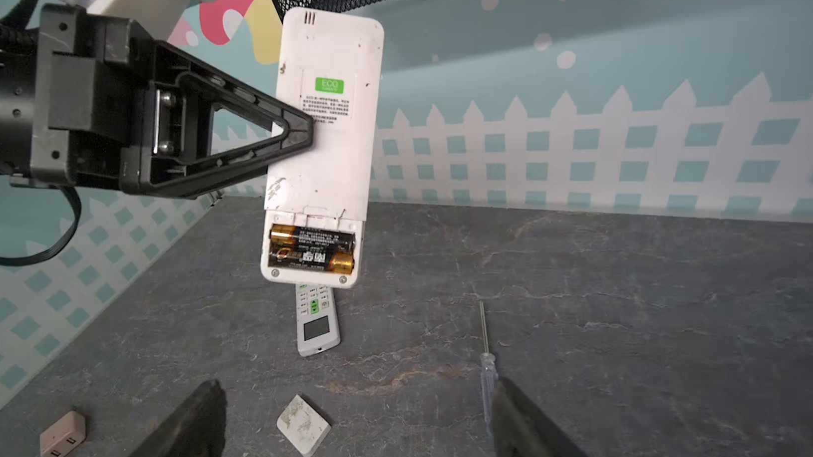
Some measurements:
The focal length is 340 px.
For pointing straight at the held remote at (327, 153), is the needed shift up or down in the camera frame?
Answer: up
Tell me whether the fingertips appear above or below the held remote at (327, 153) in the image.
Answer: below
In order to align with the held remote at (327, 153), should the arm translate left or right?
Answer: left
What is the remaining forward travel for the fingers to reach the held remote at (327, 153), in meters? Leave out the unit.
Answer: 0.110
